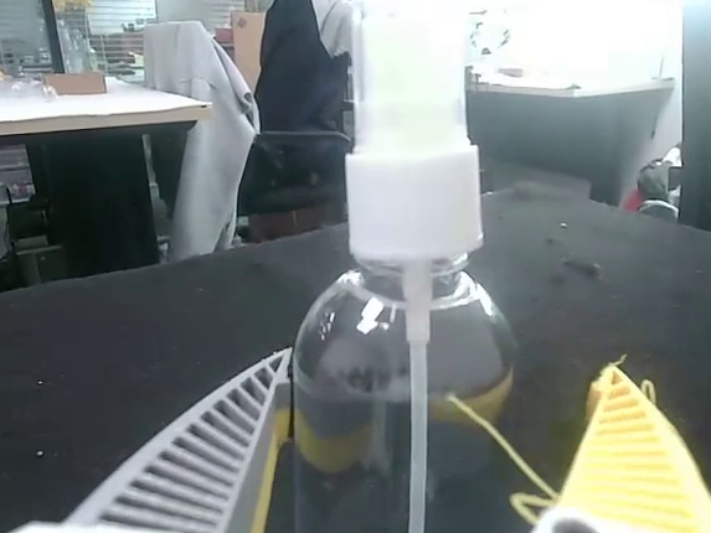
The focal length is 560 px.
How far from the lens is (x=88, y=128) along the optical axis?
3.297 ft

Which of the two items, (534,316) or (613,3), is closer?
(534,316)

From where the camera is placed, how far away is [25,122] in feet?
3.15

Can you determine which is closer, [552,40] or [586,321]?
[586,321]

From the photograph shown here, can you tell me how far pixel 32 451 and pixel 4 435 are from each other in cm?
2.1

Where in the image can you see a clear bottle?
[370,387]

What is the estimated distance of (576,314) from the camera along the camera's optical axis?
31.3 centimetres

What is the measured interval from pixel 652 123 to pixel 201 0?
210.7 cm

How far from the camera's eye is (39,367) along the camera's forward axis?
28.1 cm

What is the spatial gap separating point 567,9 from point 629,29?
352 mm

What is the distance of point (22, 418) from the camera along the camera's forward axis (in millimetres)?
245

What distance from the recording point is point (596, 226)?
0.45m

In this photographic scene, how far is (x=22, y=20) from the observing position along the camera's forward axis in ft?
8.16

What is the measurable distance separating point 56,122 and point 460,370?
107.1 cm

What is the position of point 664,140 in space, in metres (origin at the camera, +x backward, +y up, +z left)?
(-2.002, 0.447, -1.095)

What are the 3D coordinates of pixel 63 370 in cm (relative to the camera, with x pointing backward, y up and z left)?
(-27.7, -5.0, 14.2)

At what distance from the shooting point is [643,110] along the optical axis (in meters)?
1.97
